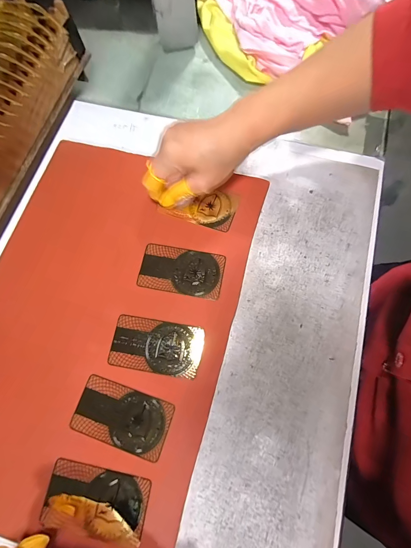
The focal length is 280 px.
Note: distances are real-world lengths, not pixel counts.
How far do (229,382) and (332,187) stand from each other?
243 millimetres

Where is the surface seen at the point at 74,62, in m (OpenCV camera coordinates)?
(-0.171, -0.278, 0.366)

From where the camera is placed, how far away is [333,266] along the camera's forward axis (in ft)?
0.961

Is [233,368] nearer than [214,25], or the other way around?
[233,368]

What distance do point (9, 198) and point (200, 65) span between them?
0.310 m

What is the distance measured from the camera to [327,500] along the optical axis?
0.759ft

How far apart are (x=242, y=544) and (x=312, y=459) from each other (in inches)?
3.46

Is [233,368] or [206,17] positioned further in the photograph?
[206,17]

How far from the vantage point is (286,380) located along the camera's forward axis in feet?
0.858

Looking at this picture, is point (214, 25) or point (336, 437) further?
point (214, 25)

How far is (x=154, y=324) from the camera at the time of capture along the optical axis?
0.897 feet

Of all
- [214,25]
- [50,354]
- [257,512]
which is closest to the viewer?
[257,512]

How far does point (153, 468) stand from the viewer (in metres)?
0.237

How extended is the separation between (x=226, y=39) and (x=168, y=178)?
0.259 metres

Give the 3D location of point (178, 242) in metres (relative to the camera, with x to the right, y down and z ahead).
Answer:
(-0.028, -0.034, 0.299)

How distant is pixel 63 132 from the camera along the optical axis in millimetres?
357

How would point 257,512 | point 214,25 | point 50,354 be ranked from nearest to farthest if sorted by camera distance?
point 257,512, point 50,354, point 214,25

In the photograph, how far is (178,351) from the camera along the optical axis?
265 millimetres

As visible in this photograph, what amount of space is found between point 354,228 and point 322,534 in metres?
0.279

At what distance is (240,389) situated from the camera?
26.1cm

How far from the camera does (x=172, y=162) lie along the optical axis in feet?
0.846

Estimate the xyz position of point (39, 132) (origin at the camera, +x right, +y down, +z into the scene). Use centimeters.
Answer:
(-20.1, -17.1, 33.7)

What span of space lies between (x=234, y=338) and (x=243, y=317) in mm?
23
